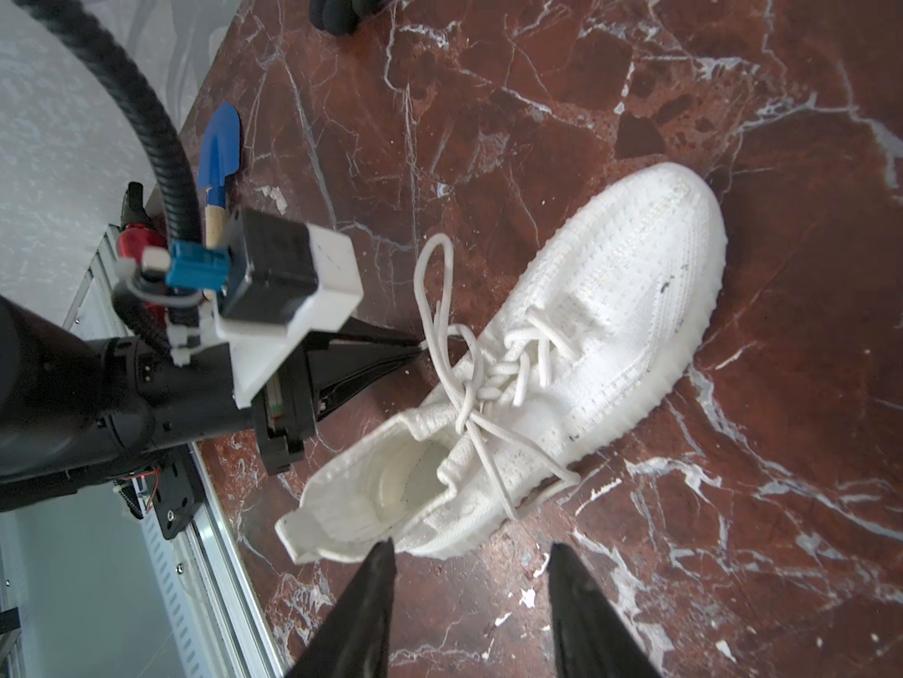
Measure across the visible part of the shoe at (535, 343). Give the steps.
Real span ≈ 21.0 cm
Endpoints: (423, 555), (623, 179)
Apparent span = √((623 - 423)² + (555 - 179)²) = 426 px
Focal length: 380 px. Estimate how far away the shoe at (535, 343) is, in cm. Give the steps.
Depth = focal length × real span / apparent span = 380 × 21.0 / 426 = 18.7 cm
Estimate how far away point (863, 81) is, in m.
0.169
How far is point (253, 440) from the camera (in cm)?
35.2
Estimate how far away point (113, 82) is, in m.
0.094
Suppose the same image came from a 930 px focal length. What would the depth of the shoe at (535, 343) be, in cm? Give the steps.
Depth = focal length × real span / apparent span = 930 × 21.0 / 426 = 45.8 cm
